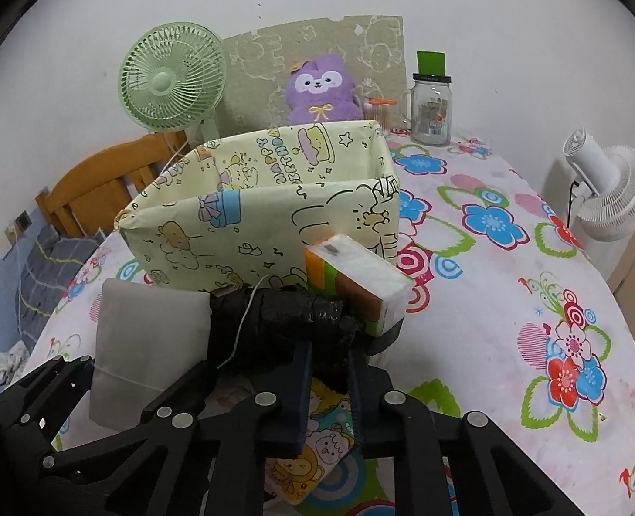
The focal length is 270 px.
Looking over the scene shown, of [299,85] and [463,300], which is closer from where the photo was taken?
[463,300]

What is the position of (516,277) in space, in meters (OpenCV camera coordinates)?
(0.174, 0.014, 0.188)

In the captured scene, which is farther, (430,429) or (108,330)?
(108,330)

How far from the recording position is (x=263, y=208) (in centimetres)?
13.9

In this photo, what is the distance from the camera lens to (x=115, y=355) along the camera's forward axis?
0.350 feet

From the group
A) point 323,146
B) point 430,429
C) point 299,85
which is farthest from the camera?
point 299,85

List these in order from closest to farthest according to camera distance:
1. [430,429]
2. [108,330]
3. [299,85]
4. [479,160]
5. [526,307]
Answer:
1. [430,429]
2. [108,330]
3. [526,307]
4. [479,160]
5. [299,85]

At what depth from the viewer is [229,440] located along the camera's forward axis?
0.054 meters

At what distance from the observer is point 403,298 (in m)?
0.115

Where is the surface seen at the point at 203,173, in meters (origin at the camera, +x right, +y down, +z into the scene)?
(-0.125, -0.095, 0.267)

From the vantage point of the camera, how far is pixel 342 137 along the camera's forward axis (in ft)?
0.813

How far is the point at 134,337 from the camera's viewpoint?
114 millimetres

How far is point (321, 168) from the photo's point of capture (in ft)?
0.885

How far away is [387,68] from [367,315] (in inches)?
23.06

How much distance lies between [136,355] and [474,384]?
197mm

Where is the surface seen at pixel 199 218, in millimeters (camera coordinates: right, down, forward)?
(-69, -24, 146)

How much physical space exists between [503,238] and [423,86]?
32.7 cm

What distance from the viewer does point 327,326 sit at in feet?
0.392

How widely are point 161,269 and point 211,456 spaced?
0.163 m

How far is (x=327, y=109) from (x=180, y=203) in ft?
1.296

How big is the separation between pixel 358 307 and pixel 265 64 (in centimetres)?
61.4

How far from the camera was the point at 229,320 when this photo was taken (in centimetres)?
13.6

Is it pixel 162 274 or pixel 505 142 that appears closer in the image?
pixel 162 274
